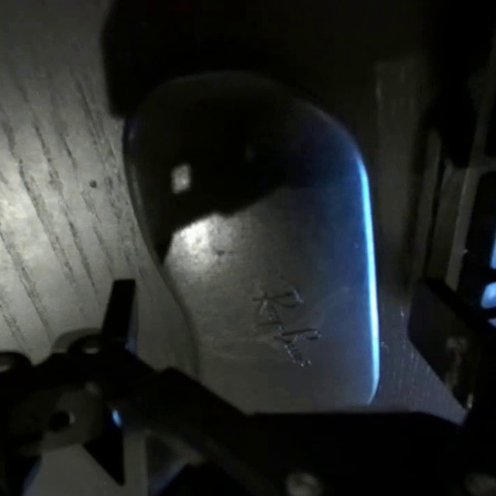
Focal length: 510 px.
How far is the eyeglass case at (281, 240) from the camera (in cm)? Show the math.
Physical span ≈ 7.4 cm
Endpoints: (156, 261), (372, 225)
Span in the image = √((372 − 156)² + (261 − 225)²) = 219 px
Distance = focal length × physical span / span in the image = 510 × 7.4 / 219 = 17.2 cm
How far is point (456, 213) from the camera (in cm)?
18.4
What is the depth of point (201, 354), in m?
0.200
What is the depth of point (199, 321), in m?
0.189
